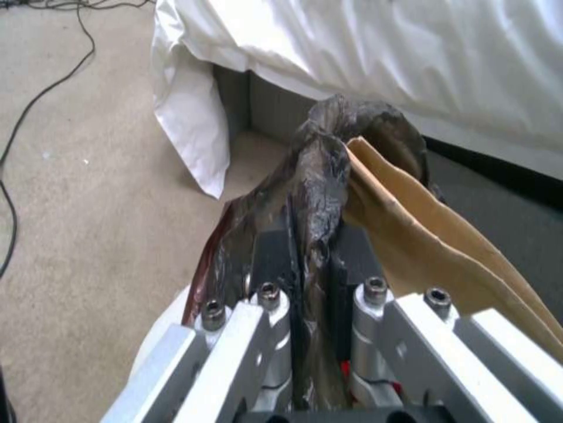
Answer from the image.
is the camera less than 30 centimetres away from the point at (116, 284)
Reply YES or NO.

NO

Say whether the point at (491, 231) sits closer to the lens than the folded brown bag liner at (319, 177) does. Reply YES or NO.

NO

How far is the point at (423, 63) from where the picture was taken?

~51.0 centimetres

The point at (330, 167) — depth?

~13.3 centimetres

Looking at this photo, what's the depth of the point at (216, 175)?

~82.0 centimetres

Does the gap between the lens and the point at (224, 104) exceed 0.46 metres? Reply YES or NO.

YES

